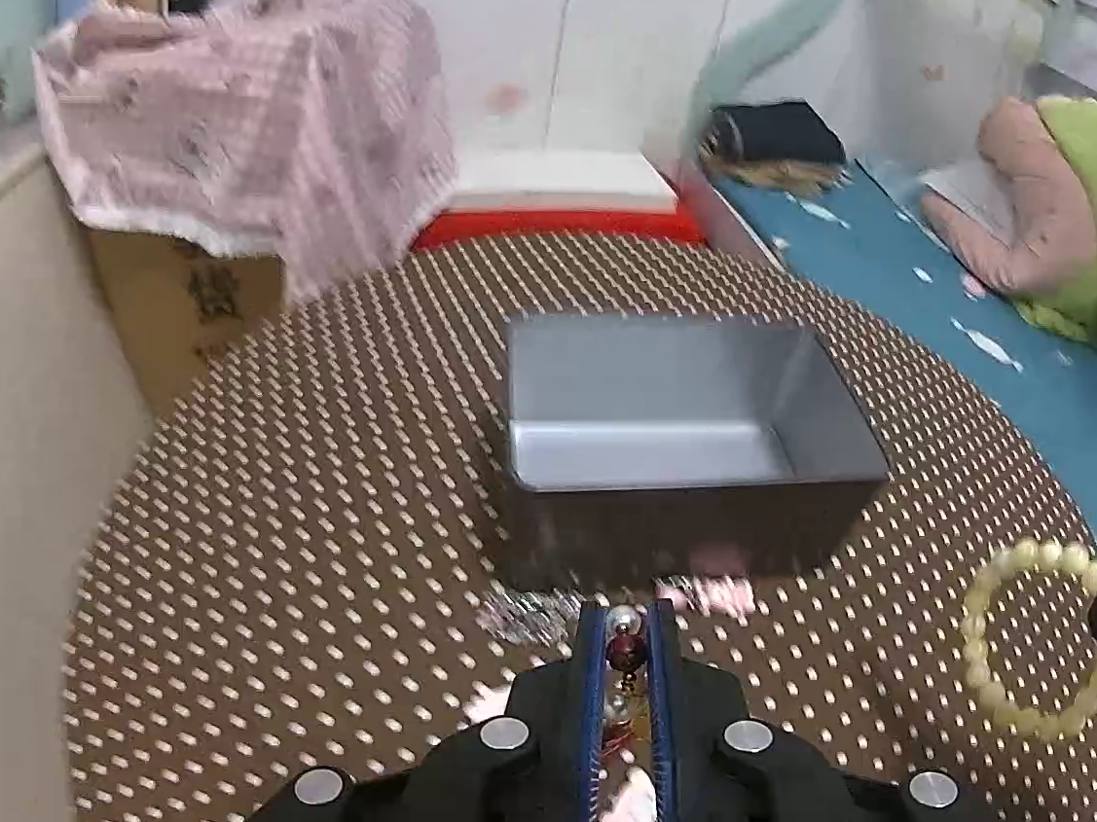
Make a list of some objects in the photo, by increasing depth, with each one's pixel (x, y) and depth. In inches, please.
- gray storage box: [639, 450], 11.8 in
- cardboard box: [175, 306], 30.0 in
- folded dark clothing: [792, 131], 51.4 in

